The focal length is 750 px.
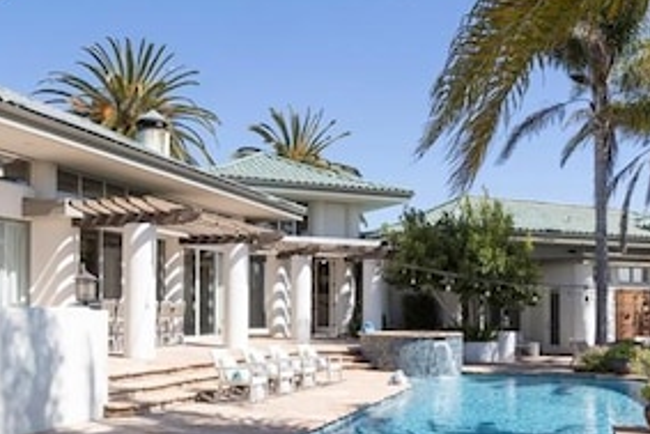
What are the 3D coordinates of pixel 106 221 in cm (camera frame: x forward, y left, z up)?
(1800, 521, -16)

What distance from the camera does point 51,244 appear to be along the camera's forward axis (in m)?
17.9

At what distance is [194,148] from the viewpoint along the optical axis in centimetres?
4562

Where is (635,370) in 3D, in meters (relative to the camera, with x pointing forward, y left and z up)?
(24.80, -10.49, -5.23)

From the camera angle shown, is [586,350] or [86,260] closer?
[86,260]

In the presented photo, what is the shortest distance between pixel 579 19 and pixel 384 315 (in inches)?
1075

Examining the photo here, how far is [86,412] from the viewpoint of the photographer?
43.4 ft

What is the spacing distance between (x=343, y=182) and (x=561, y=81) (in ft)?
31.4

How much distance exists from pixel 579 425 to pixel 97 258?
12.9m

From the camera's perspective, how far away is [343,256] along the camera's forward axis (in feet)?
102

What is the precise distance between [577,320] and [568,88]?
1121cm

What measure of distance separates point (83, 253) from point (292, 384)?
255 inches

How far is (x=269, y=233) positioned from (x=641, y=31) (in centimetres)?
1371

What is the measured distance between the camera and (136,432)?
1223cm

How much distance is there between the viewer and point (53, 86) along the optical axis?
142 ft

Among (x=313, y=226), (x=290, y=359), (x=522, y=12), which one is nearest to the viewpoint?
(x=522, y=12)

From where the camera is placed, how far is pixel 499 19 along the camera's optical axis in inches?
284

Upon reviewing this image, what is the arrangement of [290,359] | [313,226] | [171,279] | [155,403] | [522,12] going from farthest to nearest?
[313,226]
[171,279]
[290,359]
[155,403]
[522,12]

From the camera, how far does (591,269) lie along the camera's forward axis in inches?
1326

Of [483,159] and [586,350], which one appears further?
[586,350]

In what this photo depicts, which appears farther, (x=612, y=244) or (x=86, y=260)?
(x=612, y=244)

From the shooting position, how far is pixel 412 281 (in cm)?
3000

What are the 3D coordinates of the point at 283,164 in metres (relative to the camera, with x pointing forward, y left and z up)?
(35.48, 1.93, 2.35)
